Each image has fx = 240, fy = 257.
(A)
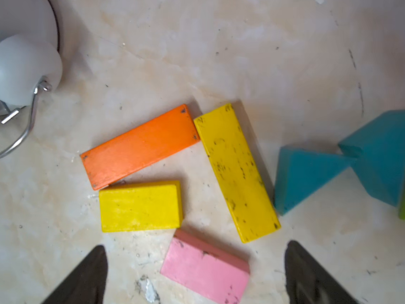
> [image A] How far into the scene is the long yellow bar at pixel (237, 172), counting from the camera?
0.174 m
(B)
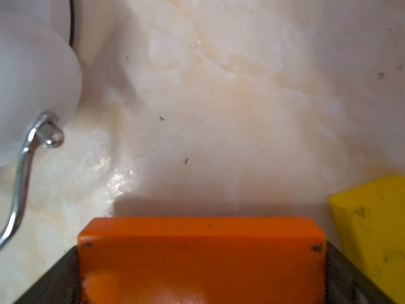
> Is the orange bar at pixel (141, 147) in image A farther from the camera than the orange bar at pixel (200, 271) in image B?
Yes
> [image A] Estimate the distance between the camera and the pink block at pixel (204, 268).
0.181 m
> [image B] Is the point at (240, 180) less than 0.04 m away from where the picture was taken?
No
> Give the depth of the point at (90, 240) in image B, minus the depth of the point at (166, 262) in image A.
-0.094 m
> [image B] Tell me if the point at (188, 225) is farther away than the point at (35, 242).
No
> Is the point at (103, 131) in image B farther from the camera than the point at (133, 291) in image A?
No
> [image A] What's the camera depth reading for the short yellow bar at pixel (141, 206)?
0.180 m
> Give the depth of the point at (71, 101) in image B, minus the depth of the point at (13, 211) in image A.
-0.126 m
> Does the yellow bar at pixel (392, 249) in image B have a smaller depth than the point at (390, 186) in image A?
Yes
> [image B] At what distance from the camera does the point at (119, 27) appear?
0.099 m
